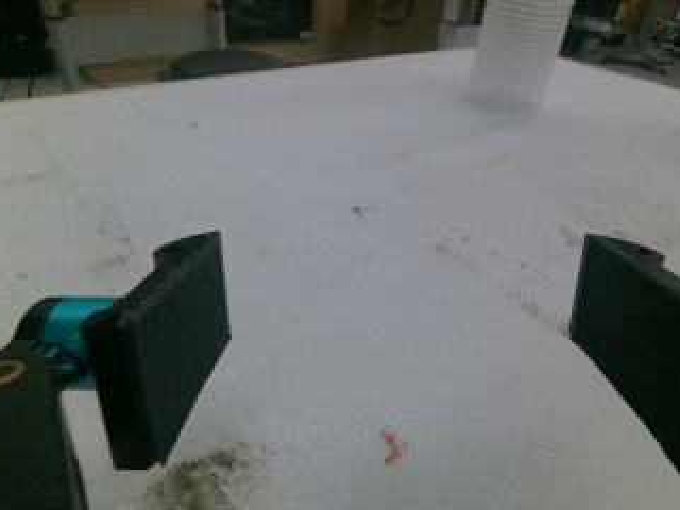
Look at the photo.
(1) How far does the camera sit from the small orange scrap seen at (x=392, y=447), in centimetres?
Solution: Its depth is about 14.1 cm.
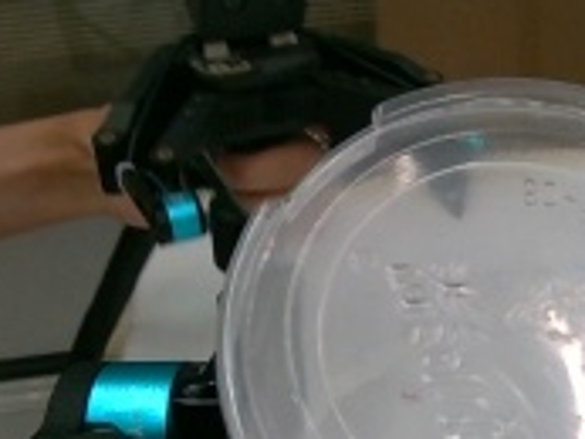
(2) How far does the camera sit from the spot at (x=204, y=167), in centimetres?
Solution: Its depth is about 24.5 cm.
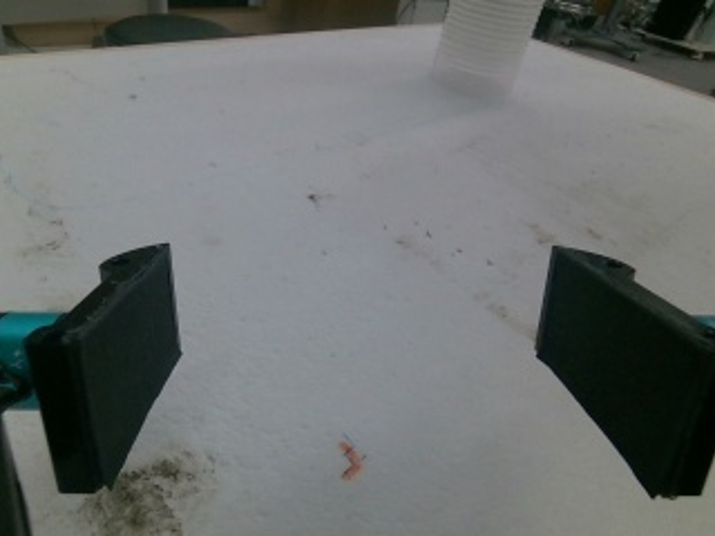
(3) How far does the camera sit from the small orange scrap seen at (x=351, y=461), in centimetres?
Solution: Its depth is about 13.8 cm.
